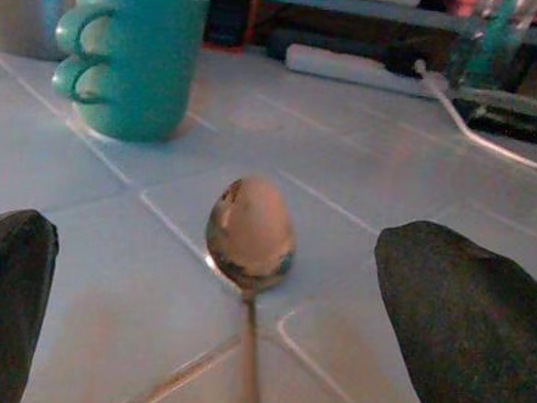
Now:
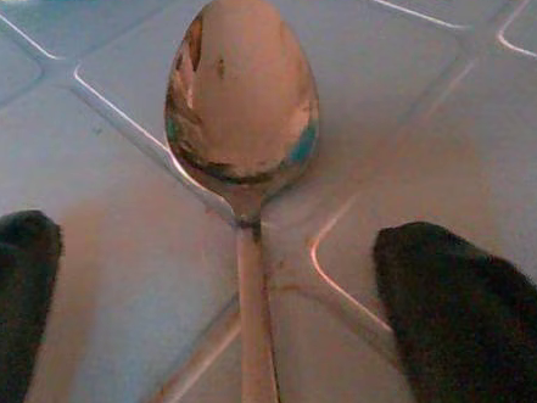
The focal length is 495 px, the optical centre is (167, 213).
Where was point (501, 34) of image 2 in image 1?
hidden
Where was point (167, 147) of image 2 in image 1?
[203, 249]
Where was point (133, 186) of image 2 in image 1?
[179, 266]
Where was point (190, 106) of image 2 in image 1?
[224, 224]
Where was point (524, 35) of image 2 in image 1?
hidden
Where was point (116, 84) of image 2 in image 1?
[169, 208]
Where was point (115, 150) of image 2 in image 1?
[168, 244]
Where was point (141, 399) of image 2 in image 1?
[179, 370]
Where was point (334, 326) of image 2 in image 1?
[289, 361]
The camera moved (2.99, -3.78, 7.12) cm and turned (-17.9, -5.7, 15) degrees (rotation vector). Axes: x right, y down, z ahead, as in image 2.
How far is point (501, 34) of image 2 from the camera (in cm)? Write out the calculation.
Same point in image 1: hidden, so can't triangulate
Depth ≈ 15.0 cm
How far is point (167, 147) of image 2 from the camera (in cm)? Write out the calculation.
Same point in image 1: (203, 249)
Lens distortion: small
Corrected for the turn = (203, 249) rotated by (17.9, 5.7, -15) degrees = (242, 75)
Disparity in x = 242 - 167 = 75 px
Pixels from centre = 242 - 167 = 75 px
Depth = (focal length * move right - pixels from centre * move ahead) / disparity = (495 * 2.99 - 75 * 7.12) / 75 = (1480.05 - 534) / 75 = 946.05 / 75 = 12.6 cm
